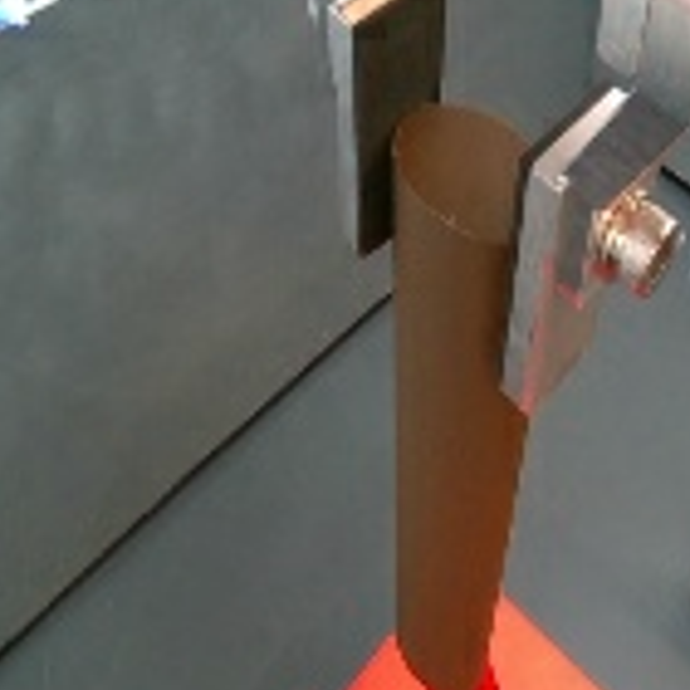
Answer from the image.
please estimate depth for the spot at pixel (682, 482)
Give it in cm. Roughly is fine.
Roughly 46 cm

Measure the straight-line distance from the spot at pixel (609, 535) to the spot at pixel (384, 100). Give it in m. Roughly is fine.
Roughly 0.34 m

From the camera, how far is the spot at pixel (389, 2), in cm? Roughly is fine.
Roughly 15 cm

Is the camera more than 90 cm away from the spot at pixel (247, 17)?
No

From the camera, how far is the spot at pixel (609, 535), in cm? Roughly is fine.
Roughly 44 cm

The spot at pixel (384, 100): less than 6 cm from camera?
No

